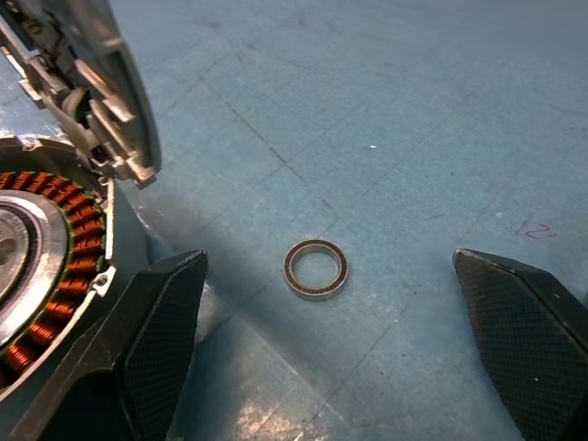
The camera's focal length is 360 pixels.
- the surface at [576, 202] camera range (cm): 12.3
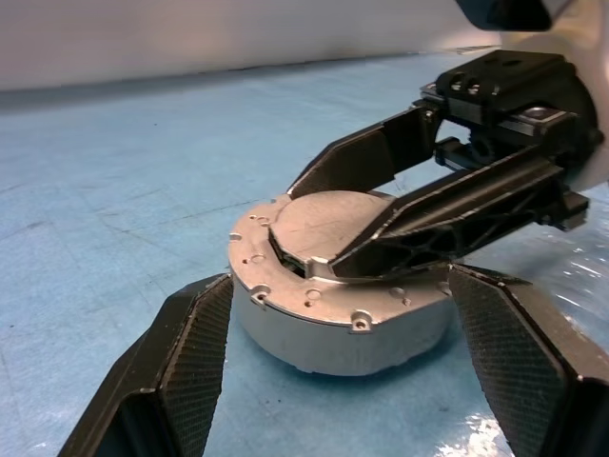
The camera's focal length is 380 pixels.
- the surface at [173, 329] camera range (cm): 7.3
